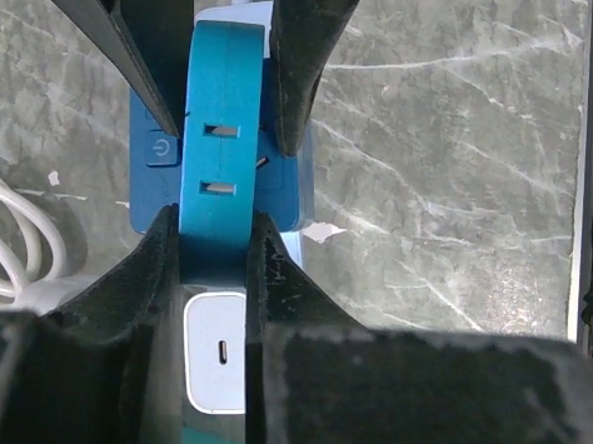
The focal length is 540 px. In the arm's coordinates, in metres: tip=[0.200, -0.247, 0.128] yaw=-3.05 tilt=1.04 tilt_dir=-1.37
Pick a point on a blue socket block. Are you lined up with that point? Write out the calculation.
Blue socket block: at (282, 178)
Where the gripper would land if it went straight down: (278, 226)
Gap right in the picture ≈ 0.016 m
Gap up in the picture ≈ 0.012 m
Picture right, in the arm's axes = (cos(yaw), sin(yaw)) = (cos(-3.05), sin(-3.05)) = (-0.996, -0.091)
Picture up, in the arm's axes = (-sin(yaw), cos(yaw)) = (0.091, -0.996)
Move = gap right × picture right + gap up × picture up = 0.016 × (-0.996, -0.091) + 0.012 × (0.091, -0.996) = (-0.015, -0.013) m
New position = tip + move = (0.200, -0.247) + (-0.015, -0.013) = (0.185, -0.260) m
Length of the move = √((-0.015)² + (-0.013)²) = 0.01985 m
Lined up (within 0.02 m)? 0.01985 < 0.02, so yes
